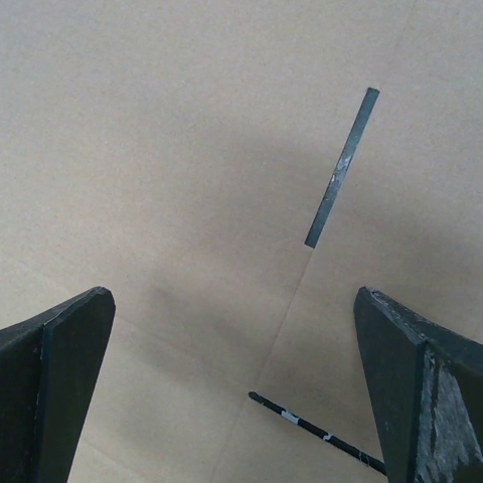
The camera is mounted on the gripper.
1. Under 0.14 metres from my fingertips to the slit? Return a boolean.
true
